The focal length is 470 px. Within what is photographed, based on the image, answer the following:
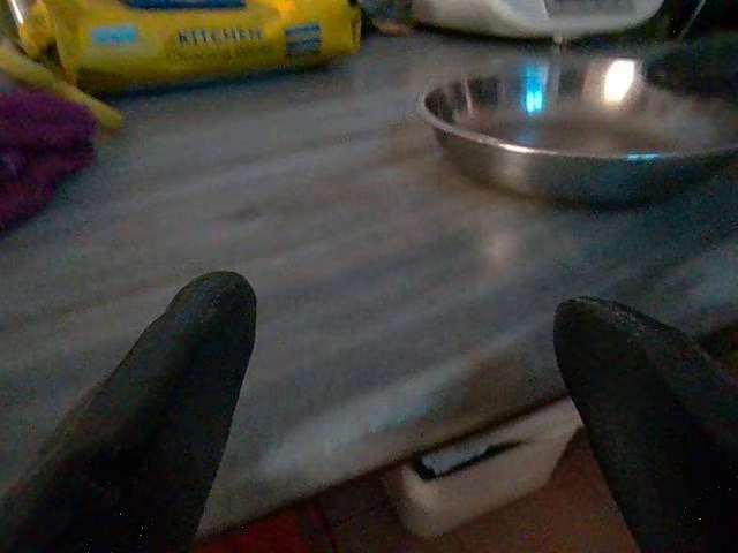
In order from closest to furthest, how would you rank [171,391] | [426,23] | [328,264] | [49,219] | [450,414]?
[171,391] < [450,414] < [328,264] < [49,219] < [426,23]

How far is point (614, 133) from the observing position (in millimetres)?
245

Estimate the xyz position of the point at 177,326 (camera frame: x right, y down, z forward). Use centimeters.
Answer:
(-3.1, 0.8, 7.4)

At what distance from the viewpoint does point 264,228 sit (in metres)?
0.179

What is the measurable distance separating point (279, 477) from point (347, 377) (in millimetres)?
29

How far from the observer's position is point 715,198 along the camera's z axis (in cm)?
19.0

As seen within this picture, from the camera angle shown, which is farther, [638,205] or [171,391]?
[638,205]

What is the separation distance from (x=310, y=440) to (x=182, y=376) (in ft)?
0.161

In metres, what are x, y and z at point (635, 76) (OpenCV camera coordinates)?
(0.146, -0.110, 0.254)

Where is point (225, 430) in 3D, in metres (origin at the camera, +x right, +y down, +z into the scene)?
(-0.027, 0.028, 0.086)

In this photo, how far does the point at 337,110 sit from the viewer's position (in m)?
0.299

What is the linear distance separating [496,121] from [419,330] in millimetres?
175

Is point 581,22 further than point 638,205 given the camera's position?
Yes

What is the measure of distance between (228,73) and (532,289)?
321mm

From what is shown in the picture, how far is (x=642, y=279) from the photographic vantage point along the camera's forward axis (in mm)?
148

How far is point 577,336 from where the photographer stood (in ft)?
0.305

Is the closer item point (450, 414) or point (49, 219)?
point (450, 414)

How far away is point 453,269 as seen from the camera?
0.154m

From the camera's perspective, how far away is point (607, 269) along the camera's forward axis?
0.153 metres

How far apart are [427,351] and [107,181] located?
0.579ft

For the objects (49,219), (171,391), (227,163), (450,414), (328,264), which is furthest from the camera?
(227,163)

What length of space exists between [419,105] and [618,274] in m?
0.123

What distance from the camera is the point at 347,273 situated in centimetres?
15.3
